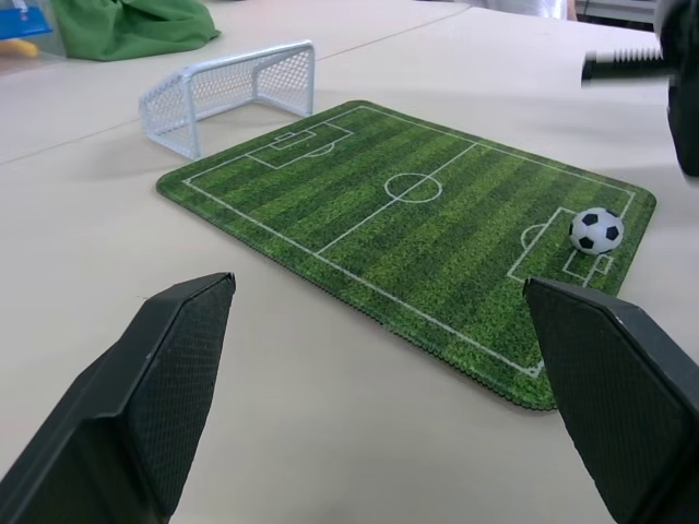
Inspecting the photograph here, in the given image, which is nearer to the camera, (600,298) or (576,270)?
(600,298)

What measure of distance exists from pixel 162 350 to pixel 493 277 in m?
0.16

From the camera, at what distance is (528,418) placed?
0.464 ft

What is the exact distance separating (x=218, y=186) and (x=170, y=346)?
0.653 feet

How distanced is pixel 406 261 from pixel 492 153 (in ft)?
0.46

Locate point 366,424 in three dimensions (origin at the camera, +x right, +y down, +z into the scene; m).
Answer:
(0.005, 0.052, 0.140)

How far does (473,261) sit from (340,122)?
17.7 centimetres

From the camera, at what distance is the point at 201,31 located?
19.65 inches

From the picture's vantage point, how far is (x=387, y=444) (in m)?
0.13

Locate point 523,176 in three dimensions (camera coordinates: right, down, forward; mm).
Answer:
(111, -56, 273)

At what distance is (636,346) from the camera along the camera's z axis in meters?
0.07

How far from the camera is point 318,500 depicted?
12.0 centimetres

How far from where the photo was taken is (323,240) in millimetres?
214

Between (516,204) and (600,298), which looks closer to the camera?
(600,298)

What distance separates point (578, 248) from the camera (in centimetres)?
21.1

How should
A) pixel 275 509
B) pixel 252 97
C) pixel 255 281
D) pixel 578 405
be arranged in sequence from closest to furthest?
pixel 578 405
pixel 275 509
pixel 255 281
pixel 252 97

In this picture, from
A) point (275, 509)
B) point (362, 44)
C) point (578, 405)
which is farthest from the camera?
point (362, 44)

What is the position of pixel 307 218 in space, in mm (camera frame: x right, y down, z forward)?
(-22, -24, 228)

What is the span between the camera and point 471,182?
0.26 meters

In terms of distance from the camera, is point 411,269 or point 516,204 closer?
point 411,269

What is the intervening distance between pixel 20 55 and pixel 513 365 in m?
0.52

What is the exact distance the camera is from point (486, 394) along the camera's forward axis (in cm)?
14.8

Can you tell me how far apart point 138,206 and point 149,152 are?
0.227 ft
